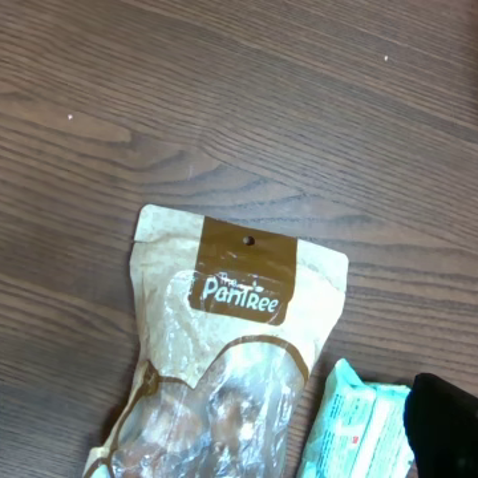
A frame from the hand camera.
fingertip offset to the teal packet:
110 mm right, then 182 mm down, then 127 mm forward
gripper tip distance to the PanTree snack bag near column 240, row 286:
191 mm
